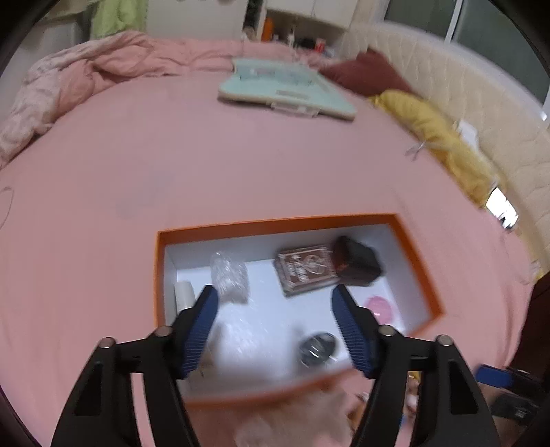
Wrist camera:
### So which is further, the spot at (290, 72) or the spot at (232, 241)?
the spot at (290, 72)

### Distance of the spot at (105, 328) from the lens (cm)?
13.9 centimeters

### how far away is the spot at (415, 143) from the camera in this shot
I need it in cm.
54.5 centimeters

